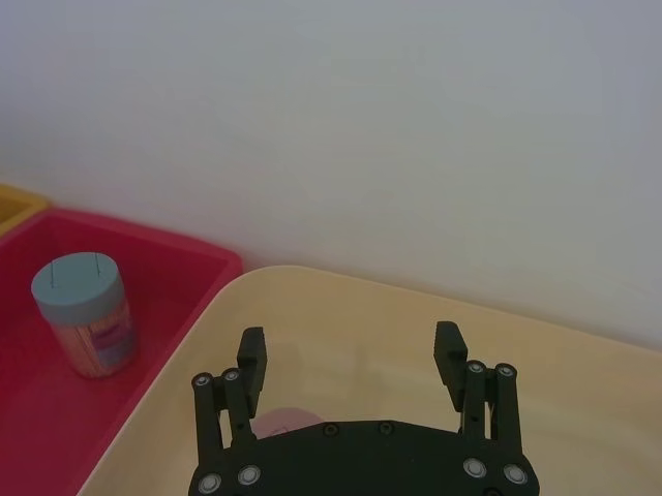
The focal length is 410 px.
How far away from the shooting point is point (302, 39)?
21.4 centimetres

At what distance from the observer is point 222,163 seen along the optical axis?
0.915 ft

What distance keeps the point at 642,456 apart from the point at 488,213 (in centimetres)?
18.9

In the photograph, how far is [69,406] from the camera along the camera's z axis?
0.27 m

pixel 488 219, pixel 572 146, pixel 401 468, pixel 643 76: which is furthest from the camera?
pixel 488 219

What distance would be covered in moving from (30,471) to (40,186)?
225mm

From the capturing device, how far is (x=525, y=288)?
0.917ft

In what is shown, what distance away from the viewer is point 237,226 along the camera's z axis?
31.0 centimetres

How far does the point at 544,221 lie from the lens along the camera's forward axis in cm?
24.8

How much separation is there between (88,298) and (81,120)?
139mm

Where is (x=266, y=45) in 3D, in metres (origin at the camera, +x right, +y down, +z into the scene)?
(-0.036, -0.111, 0.221)

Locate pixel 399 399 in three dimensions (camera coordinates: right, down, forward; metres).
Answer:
(0.050, 0.113, 0.302)

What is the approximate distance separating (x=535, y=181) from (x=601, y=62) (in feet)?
0.22

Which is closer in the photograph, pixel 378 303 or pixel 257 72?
pixel 257 72

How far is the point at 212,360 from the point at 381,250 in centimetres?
13.6

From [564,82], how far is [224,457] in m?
0.22

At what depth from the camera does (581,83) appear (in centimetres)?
20.1

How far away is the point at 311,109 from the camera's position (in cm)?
23.6

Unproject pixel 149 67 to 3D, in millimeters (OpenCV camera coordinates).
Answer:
(-115, -113, 253)

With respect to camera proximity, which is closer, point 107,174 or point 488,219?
point 488,219

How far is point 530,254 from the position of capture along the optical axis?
0.26 metres

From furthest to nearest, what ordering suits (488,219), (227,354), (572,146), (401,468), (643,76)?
1. (227,354)
2. (488,219)
3. (572,146)
4. (643,76)
5. (401,468)

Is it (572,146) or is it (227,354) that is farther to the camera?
(227,354)
